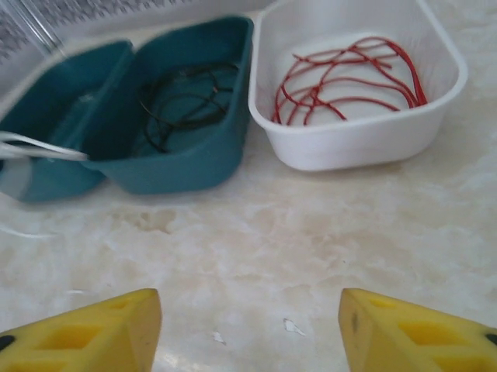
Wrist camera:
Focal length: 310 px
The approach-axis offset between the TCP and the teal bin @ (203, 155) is 17.4 cm.
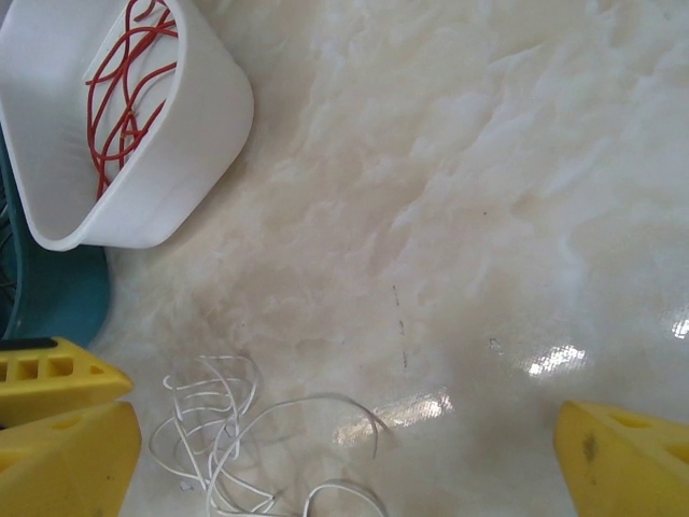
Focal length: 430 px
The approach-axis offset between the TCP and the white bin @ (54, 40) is 32.9 cm.
